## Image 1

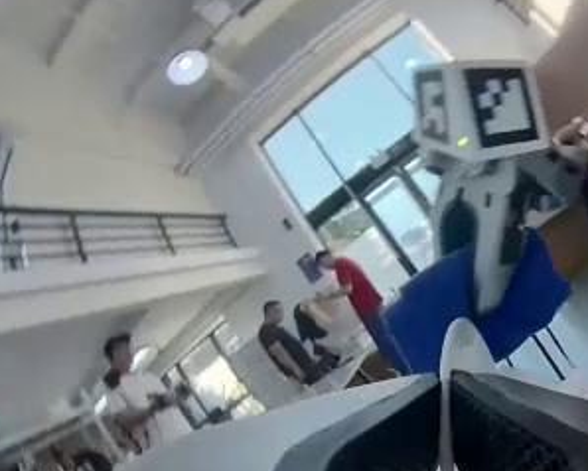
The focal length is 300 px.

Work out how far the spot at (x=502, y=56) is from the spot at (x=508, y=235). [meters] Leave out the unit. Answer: 5.16
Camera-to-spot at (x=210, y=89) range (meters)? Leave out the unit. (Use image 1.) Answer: 5.90
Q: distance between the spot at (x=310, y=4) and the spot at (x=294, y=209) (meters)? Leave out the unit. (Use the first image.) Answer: 3.66
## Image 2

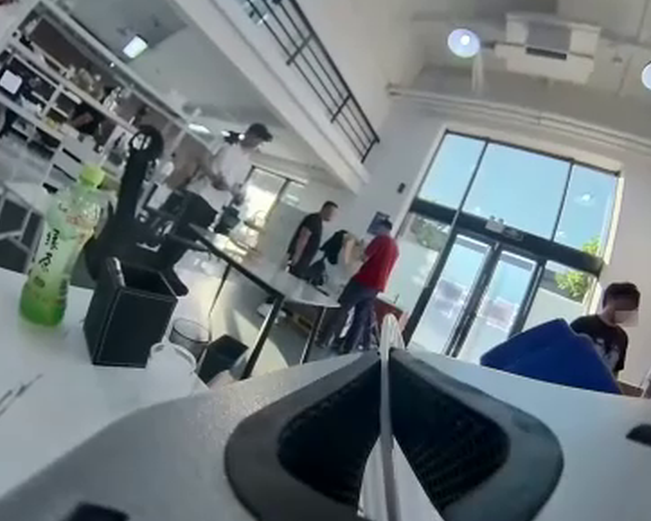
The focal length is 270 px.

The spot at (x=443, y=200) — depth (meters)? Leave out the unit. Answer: 4.64
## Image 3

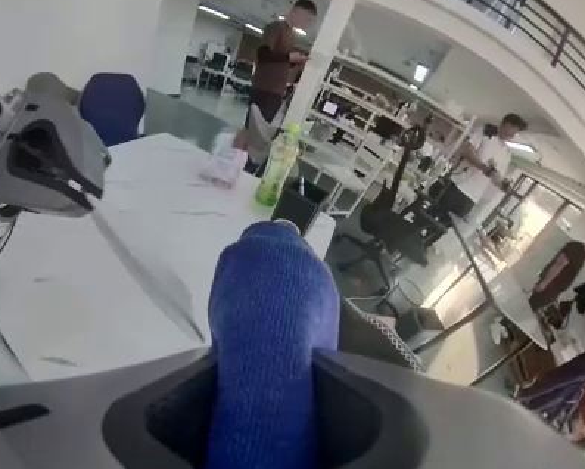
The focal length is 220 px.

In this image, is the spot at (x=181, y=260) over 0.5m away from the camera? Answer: Nope.
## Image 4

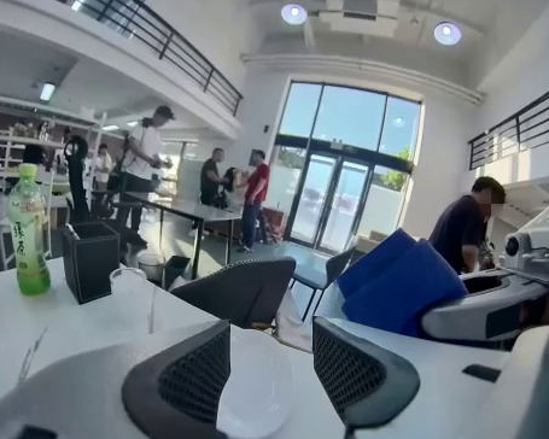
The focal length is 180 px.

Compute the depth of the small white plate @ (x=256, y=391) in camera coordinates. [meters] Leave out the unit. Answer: 0.18
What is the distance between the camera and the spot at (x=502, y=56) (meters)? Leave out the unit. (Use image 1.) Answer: 3.40
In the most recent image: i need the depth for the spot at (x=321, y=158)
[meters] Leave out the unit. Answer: 4.48
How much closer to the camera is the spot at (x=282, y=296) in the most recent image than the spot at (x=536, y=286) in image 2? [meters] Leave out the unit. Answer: 2.91
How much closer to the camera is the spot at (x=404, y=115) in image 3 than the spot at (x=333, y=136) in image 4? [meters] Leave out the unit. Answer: 1.78
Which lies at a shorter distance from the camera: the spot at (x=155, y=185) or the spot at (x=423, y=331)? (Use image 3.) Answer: spot at (x=155, y=185)
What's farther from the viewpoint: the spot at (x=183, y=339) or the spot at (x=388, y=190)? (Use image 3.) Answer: spot at (x=388, y=190)
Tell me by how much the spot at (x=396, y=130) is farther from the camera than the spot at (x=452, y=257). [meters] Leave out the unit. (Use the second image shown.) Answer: 0.80
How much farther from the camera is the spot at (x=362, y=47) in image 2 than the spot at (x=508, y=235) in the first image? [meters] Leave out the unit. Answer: 3.88
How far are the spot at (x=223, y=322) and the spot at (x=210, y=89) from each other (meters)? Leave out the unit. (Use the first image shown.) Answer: 4.39
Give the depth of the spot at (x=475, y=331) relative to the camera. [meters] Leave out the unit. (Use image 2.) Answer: 3.94
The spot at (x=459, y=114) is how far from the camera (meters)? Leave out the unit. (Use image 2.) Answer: 4.55
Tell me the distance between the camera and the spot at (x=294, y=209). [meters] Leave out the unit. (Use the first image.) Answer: 5.17
